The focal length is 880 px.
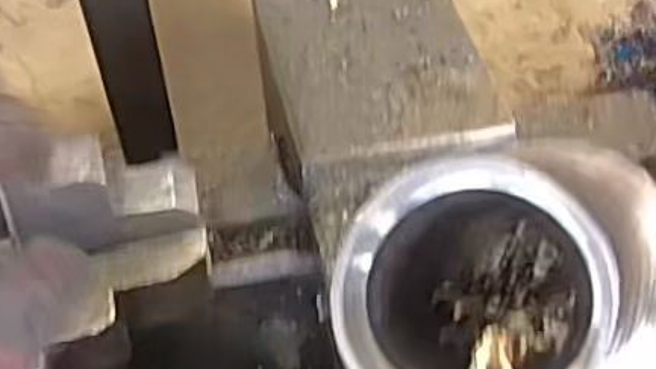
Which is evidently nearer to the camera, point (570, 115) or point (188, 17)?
point (570, 115)

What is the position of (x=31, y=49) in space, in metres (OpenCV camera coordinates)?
(-0.684, -0.314, 2.123)

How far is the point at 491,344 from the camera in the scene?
19.1cm

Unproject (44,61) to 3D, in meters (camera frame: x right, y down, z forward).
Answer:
(-0.651, -0.286, 2.116)

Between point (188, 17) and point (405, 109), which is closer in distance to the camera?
point (405, 109)

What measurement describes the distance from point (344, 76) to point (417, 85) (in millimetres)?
63

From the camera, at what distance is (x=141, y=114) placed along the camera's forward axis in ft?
3.70

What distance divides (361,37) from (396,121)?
0.338 feet

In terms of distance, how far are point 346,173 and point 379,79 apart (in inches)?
4.03

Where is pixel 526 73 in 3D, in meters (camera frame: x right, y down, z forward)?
(0.465, -0.261, 2.037)

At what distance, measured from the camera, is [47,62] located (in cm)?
211.3

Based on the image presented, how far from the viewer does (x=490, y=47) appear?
6.666ft

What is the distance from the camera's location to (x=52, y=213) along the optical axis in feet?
1.73

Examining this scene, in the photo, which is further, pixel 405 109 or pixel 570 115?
pixel 570 115

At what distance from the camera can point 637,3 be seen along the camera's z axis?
2.866 feet

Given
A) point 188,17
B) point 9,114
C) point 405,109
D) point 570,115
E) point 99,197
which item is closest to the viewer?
point 9,114

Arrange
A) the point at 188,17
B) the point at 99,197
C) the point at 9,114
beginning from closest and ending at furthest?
the point at 9,114 < the point at 99,197 < the point at 188,17

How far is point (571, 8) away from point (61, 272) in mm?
1801

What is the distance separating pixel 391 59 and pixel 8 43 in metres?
1.59

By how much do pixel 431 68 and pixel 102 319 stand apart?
0.38m

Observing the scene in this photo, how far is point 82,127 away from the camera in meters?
2.17

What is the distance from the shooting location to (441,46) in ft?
2.57

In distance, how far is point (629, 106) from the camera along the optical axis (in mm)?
802
